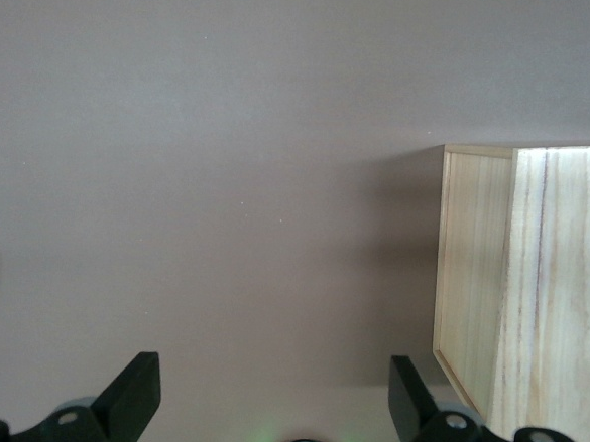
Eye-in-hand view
[request] Camera distance of the spot at [220, 375], in centimeters? No need to be exact.
[reply] 67 cm
[request] What's the straight distance from the spot at [107, 245] over to the spot at [276, 261], in centimeters? No need to be exact.
[reply] 28 cm
[request] Would you say the spot at [397, 141] or the spot at [467, 425] is farther from the camera?
[reply] the spot at [397, 141]
[request] Depth estimate for the spot at [429, 247], please. In centimeters, please. No need to be exact.
[reply] 62 cm
